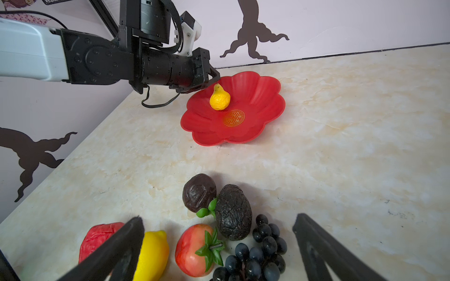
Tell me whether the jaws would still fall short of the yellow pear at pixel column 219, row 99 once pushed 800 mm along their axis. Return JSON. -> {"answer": false}
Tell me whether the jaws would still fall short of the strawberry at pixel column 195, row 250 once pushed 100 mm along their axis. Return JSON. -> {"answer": false}
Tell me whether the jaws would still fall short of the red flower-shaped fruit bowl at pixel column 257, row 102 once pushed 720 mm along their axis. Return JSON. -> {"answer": false}
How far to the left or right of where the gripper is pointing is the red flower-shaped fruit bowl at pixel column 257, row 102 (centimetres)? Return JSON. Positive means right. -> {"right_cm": 10.0}
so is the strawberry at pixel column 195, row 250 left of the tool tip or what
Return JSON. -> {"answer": true}
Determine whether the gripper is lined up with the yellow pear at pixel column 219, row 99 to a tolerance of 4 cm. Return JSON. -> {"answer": true}
